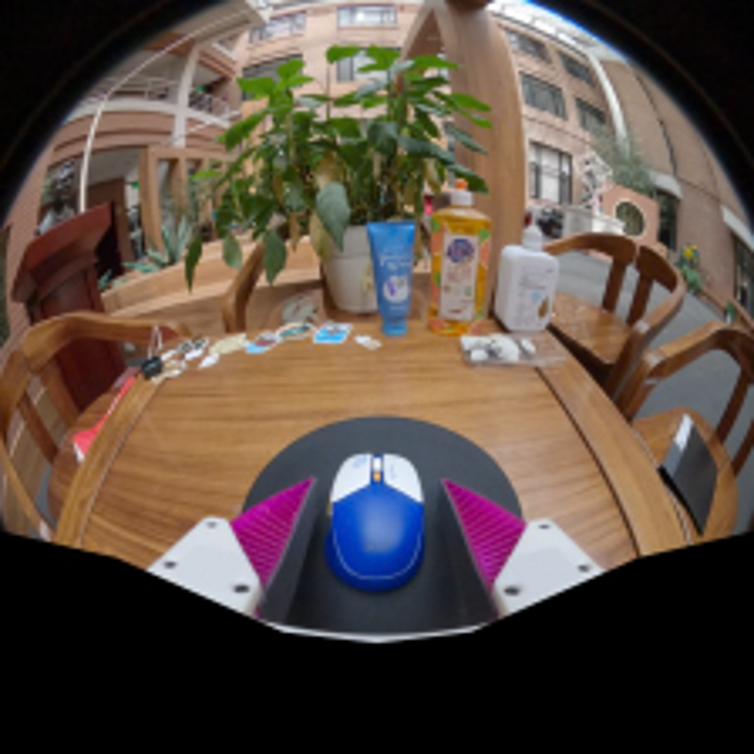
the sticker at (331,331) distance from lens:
43 cm.
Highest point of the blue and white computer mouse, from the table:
3 cm.
